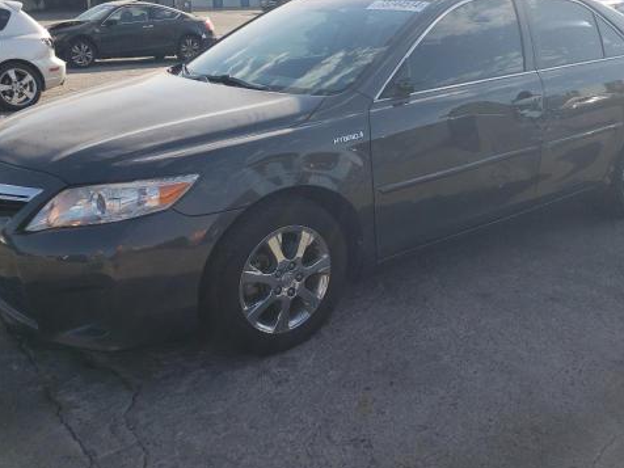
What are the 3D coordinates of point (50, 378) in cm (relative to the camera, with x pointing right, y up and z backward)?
(-114, -63, -296)

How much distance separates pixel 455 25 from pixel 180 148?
68.2 inches

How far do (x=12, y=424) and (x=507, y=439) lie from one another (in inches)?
75.5

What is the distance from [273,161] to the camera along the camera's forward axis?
2815mm

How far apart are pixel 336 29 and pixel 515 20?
42.8 inches

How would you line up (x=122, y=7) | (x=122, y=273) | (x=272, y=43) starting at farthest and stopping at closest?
(x=122, y=7) → (x=272, y=43) → (x=122, y=273)

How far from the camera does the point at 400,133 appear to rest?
320 cm

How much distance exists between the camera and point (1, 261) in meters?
2.70

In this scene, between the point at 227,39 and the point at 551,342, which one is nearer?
the point at 551,342

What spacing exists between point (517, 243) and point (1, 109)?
7.43 meters

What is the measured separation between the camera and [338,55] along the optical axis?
3.39 meters

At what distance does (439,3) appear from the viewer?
349cm

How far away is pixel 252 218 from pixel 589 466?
160cm

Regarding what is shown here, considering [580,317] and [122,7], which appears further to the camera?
[122,7]

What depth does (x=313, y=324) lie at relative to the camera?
10.5 feet

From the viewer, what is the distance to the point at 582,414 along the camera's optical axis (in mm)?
2685

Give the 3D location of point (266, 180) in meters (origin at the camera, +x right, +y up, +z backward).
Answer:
(-0.19, 0.23, -2.80)

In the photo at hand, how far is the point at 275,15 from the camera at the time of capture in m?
4.22

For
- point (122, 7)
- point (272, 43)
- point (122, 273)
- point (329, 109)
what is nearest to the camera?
point (122, 273)

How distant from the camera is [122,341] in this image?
2695 mm

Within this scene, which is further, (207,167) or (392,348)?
(392,348)

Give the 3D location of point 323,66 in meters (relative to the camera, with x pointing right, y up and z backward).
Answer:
(0.06, 0.86, -3.38)

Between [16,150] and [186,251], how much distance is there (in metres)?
0.93
